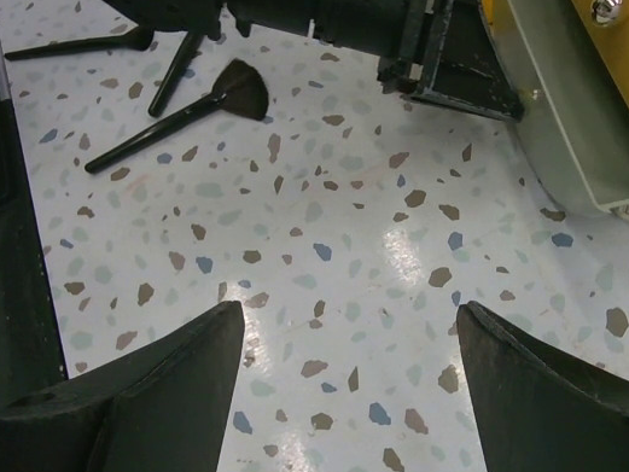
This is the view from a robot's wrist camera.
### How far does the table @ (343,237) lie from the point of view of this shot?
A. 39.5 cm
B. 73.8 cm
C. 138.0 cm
A

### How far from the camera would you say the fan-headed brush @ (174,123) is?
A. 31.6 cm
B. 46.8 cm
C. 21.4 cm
B

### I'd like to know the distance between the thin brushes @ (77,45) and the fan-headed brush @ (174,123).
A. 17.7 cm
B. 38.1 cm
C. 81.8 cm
A

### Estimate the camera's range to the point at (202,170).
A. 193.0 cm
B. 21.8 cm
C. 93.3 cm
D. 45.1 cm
D

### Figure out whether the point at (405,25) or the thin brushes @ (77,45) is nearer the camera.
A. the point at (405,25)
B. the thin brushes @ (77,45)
A

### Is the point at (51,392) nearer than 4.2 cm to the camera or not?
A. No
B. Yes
A

